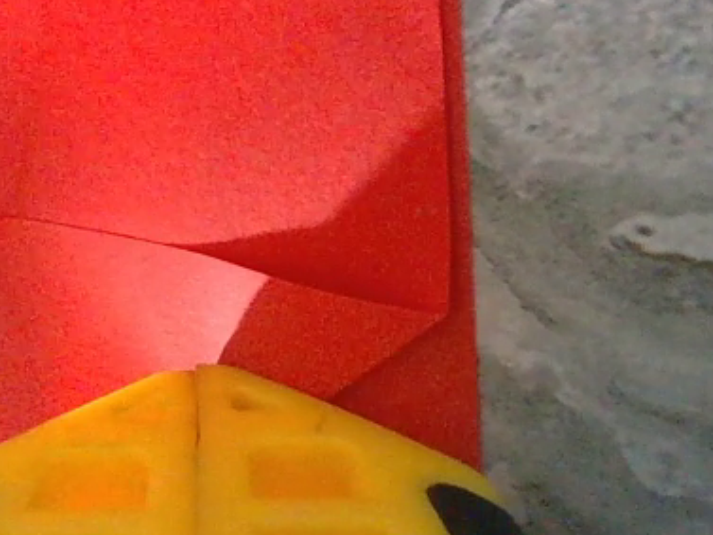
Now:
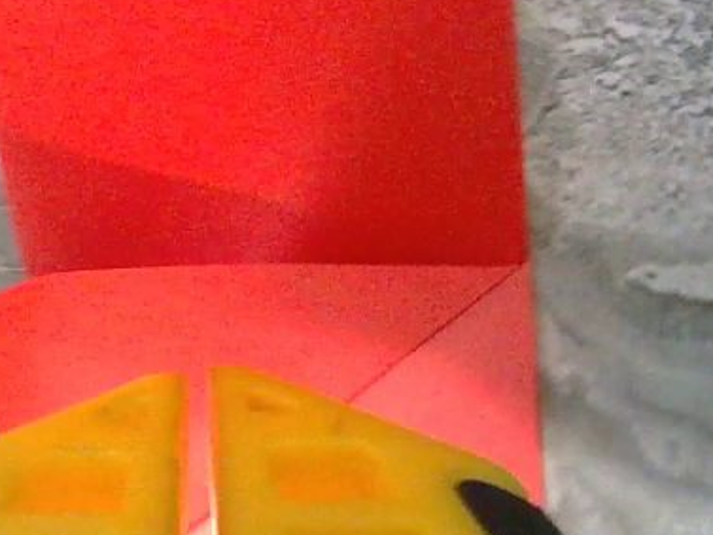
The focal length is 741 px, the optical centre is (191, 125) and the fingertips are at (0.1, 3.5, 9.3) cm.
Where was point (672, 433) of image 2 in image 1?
[669, 442]
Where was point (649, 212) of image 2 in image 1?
[645, 143]
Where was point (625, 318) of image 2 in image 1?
[609, 289]
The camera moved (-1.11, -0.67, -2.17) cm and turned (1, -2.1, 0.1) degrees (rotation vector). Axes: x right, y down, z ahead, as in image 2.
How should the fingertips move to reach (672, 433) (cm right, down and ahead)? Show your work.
Same point in image 1: (669, 442)
Lens distortion: small
Without the rotation = (669, 442) rotated by (-1, 2.1, -0.1) degrees = (713, 465)
Parallax in x = 713 - 672 = 41 px
Pixels from centre = 713 - 191 = 522 px
Depth = (focal length * move right - pixels from centre * move ahead) / parallax = (741 * (-1.11) - 522 * (-2.17)) / 41 = (-822.51 - (-1132.74)) / 41 = 310.23 / 41 = 7.6 cm
Right of the camera = (x - centre x) * depth / focal length = (672 - 191) * 7.6 / 741 = 4.9 cm
Down from the camera = (y - centre y) * depth / focal length = (433 - 125) * 7.6 / 741 = 3.2 cm
From the fingertips = (right, down, depth) - fingertips = (4.9, 3.2, 7.6) - (0.1, 3.5, 9.3) = (4.8, -0.3, -1.7) cm
Between the fingers? maybe
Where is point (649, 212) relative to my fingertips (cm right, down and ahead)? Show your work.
Same point in image 1: (645, 143)
Lens distortion: small
Without the rotation = (645, 143) rotated by (-1, 2.1, -0.1) degrees = (684, 156)
Parallax in y = 156 - 212 = -56 px
Pixels from centre = 156 - 125 = 31 px
Depth = (focal length * move down - pixels from centre * move ahead) / parallax = (741 * (-0.67) - 31 * (-2.17)) / (-56) = (-496.47 - (-67.27)) / (-56) = -429.2 / (-56) = 7.7 cm
Right of the camera = (x - centre x) * depth / focal length = (649 - 191) * 7.7 / 741 = 4.8 cm
Down from the camera = (y - centre y) * depth / focal length = (212 - 125) * 7.7 / 741 = 0.9 cm
From the fingertips = (right, down, depth) - fingertips = (4.8, 0.9, 7.7) - (0.1, 3.5, 9.3) = (4.7, -2.6, -1.6) cm
Between the fingers? no
